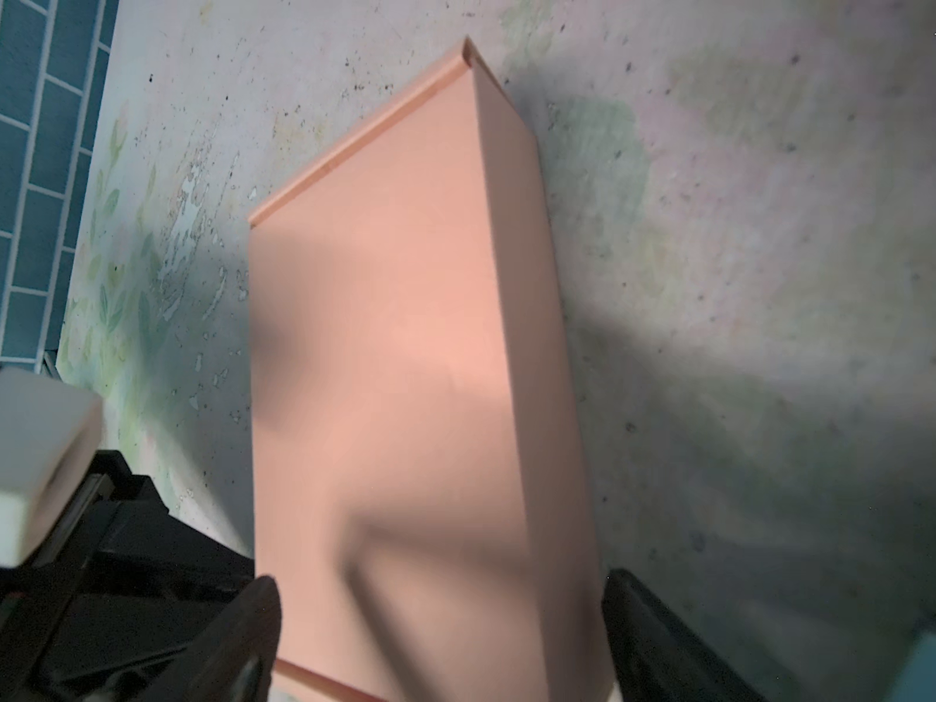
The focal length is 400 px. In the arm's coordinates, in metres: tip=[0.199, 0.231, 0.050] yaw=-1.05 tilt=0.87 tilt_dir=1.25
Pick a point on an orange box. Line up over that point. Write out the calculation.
Orange box: at (428, 544)
Going straight down, the gripper lands at: (431, 594)
Error right in the picture: about -0.001 m
Error up in the picture: about 0.011 m
Picture right, in the arm's axes = (cos(yaw), sin(yaw)) = (cos(-1.05), sin(-1.05)) = (0.498, -0.867)
Picture up, in the arm's axes = (-sin(yaw), cos(yaw)) = (0.867, 0.498)
Move = error right * picture right + error up * picture up = -0.001 * (0.498, -0.867) + 0.011 * (0.867, 0.498) = (0.009, 0.006) m
Target = tip + move = (0.199, 0.231) + (0.009, 0.006) = (0.208, 0.237) m
Length of the move = sqrt(0.009^2 + 0.006^2) = 0.011 m
Lined up to begin with (within 0.02 m)? 0.011 < 0.02, so yes
